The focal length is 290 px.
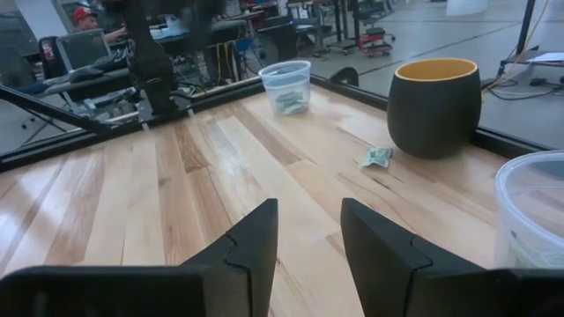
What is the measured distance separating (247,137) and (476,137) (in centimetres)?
35.4

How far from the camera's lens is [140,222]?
0.364 m

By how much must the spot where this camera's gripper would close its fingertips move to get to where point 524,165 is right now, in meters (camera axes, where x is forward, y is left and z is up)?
(0.085, -0.156, 0.014)

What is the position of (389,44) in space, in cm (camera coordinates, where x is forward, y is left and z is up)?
(383.4, -144.4, 156.1)

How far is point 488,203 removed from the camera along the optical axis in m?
0.284

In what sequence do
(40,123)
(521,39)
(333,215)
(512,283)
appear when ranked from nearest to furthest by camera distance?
1. (512,283)
2. (333,215)
3. (521,39)
4. (40,123)

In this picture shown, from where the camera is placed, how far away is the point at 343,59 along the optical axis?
151.52 inches

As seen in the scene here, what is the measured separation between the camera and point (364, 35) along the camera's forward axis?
3799mm

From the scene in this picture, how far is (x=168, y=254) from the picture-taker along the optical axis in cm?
30.5

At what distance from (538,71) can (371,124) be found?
9.869ft

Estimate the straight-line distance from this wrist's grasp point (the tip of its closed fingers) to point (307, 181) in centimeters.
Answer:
26.5

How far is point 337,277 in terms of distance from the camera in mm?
244

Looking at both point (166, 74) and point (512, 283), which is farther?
point (166, 74)

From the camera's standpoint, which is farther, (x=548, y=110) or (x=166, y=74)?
(x=548, y=110)

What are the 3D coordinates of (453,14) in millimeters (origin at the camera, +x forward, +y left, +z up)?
(4811, -2900, 2479)

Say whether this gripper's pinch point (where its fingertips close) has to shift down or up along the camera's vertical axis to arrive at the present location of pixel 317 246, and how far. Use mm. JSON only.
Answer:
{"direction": "down", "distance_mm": 65}

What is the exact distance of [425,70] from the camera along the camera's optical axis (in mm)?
367

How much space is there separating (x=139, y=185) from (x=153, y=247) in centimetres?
16.4

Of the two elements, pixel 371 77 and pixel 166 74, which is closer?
pixel 166 74

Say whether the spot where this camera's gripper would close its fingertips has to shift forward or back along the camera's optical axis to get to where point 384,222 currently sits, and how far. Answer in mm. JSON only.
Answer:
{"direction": "back", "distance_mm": 26}

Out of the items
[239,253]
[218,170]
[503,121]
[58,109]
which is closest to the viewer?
[239,253]

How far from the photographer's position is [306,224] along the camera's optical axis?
0.308 metres

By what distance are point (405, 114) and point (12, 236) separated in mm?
543

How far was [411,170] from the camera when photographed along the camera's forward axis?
353 mm

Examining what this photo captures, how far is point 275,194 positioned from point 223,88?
0.496 m

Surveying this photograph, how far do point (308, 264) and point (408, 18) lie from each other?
19.150ft

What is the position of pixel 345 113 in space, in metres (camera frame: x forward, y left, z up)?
(0.544, -0.120, 0.089)
